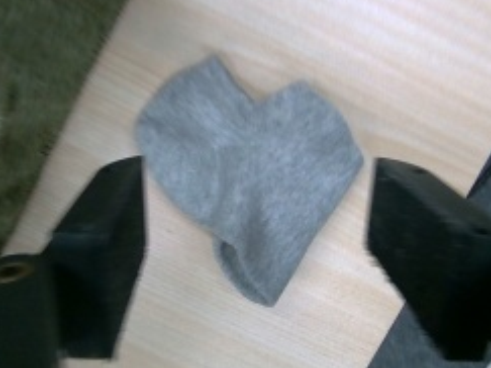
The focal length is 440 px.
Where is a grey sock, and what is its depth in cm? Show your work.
Pixel: (251, 168)
Opposite edges: (188, 69), (314, 235)
Apparent size = √((314 − 188)² + (235 − 69)²) = 208 px
Actual size ≈ 9.9 cm
Depth = focal length × actual size / apparent size = 440 × 9.9 / 208 = 20.9 cm
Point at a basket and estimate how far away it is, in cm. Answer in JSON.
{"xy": [35, 33], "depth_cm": 13.8}
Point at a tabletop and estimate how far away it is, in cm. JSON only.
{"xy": [401, 43], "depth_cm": 20.5}
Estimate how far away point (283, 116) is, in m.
0.201
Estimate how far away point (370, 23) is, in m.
0.204
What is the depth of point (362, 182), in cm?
21.4
